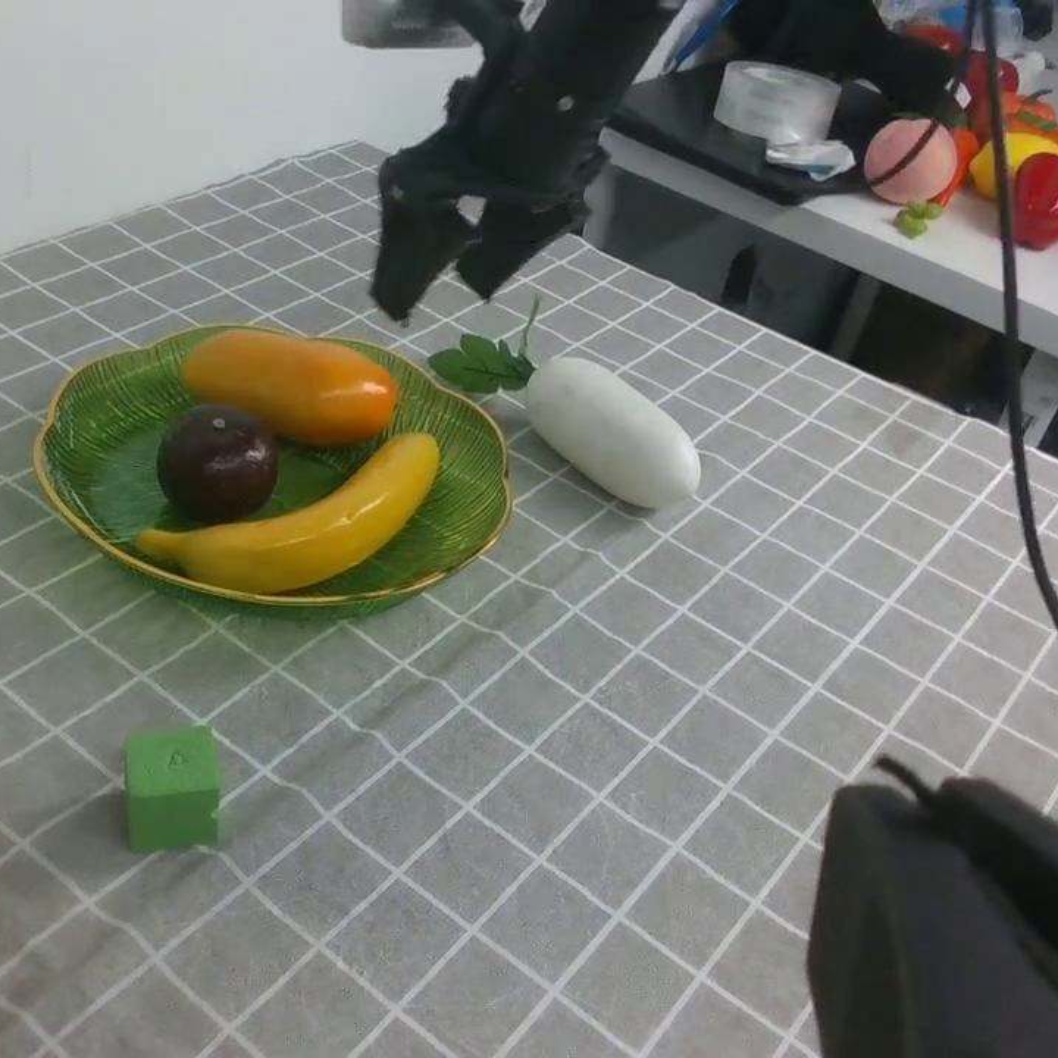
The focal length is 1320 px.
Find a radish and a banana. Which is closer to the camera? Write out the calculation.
Radish: at (601, 423), depth: about 76.0 cm
Banana: at (268, 556), depth: about 62.3 cm
Depths: 62.3 < 76.0
Closer to the camera: banana
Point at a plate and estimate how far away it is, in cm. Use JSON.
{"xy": [118, 406], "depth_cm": 72.6}
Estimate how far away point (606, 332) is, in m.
0.954
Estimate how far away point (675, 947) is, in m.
0.537
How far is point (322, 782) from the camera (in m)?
0.576
